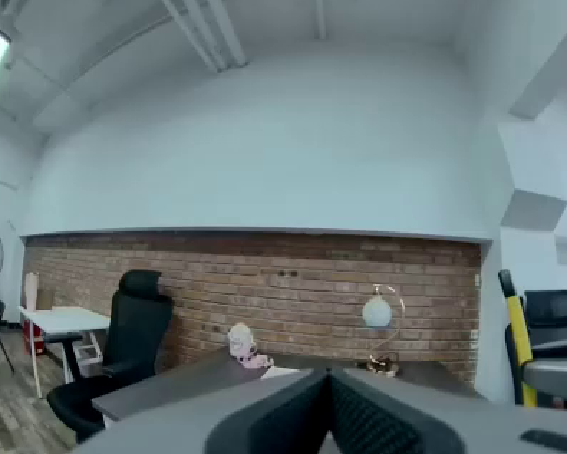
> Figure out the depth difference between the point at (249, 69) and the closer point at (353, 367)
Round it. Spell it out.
seventy-seven centimetres
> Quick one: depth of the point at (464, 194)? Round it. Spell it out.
ninety centimetres
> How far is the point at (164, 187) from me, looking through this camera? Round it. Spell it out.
one hundred forty-three centimetres
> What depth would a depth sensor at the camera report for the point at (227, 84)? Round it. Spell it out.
one hundred sixty centimetres
